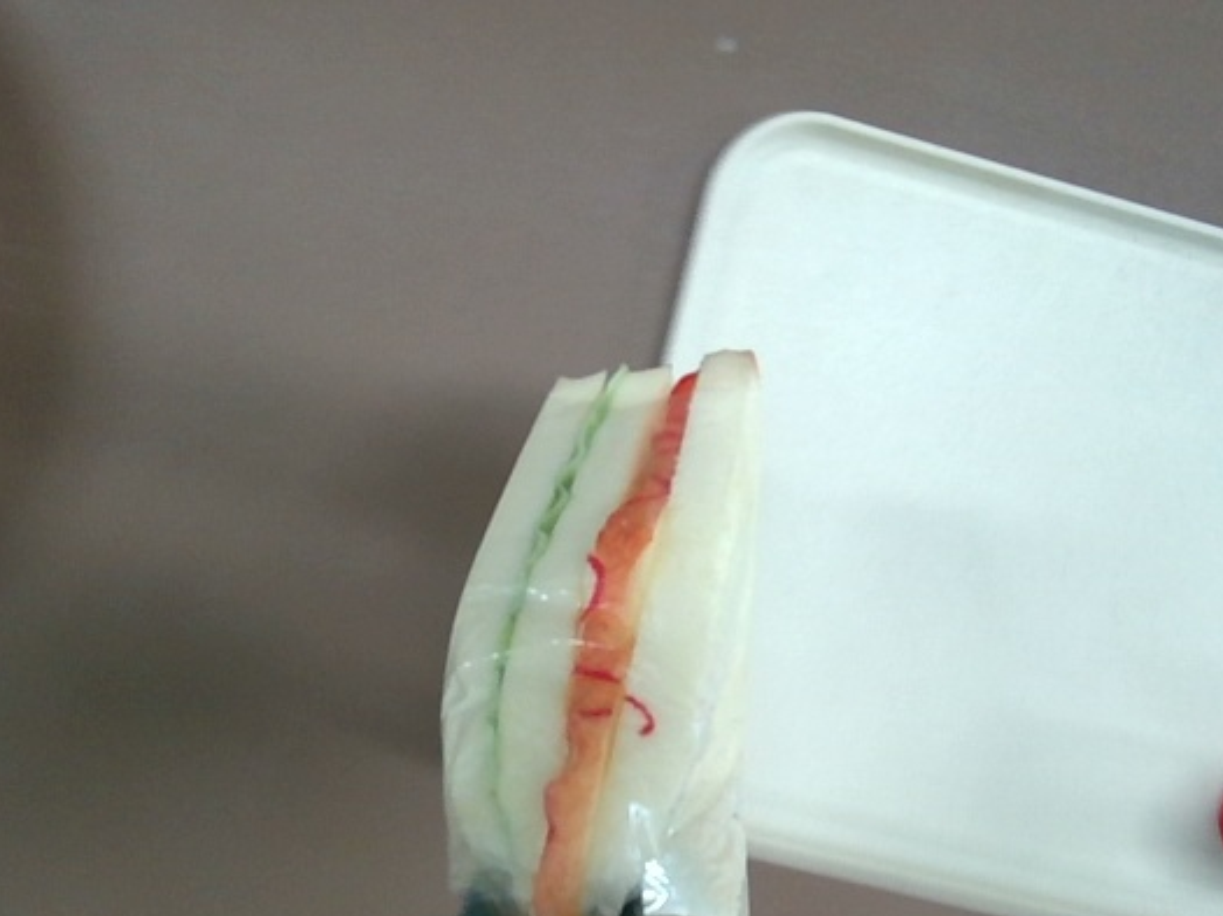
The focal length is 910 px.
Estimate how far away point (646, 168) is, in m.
0.32
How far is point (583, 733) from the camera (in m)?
0.15
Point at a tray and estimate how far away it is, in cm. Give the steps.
Pixel: (1091, 558)
Opposite edges: (968, 904), (1134, 206)
Size in pixels = √((1134 − 968)² + (904 − 206)²) = 717 px
Physical size ≈ 27.4 cm
Depth = focal length × physical size ÷ size in pixels = 910 × 27.4 ÷ 717 = 34.8 cm
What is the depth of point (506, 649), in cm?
15.9
